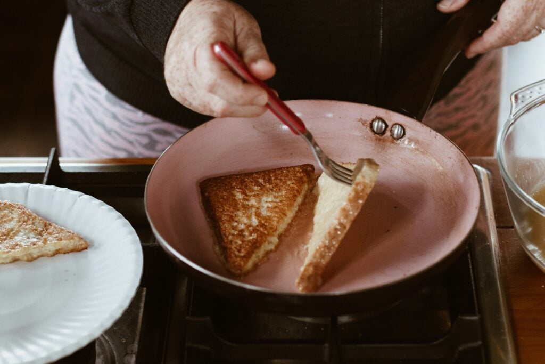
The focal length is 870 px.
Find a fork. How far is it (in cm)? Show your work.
Position in the image: (286, 115)
Edge pixels: (216, 42), (352, 183)
Size in the image = sqrt((352 - 216)**2 + (183 - 42)**2) = 196 px
Actual size ~ 15.7 cm
Depth = focal length * actual size / size in the image = 870 * 15.7 / 196 = 69.7 cm
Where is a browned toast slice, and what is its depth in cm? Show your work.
Position in the image: (334, 220)
Edge pixels: (300, 290), (362, 160)
Size in the image = sqrt((362 - 300)**2 + (290 - 160)**2) = 144 px
Actual size ~ 11.1 cm
Depth = focal length * actual size / size in the image = 870 * 11.1 / 144 = 67.1 cm
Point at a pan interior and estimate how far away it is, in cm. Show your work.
Position in the image: (382, 226)
Edge pixels: (148, 185), (478, 201)
Size in the image = sqrt((478 - 148)**2 + (201 - 185)**2) = 330 px
Actual size ~ 28.7 cm
Depth = focal length * actual size / size in the image = 870 * 28.7 / 330 = 75.7 cm
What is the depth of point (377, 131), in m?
0.796
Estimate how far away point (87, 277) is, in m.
0.667
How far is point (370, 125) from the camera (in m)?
0.798
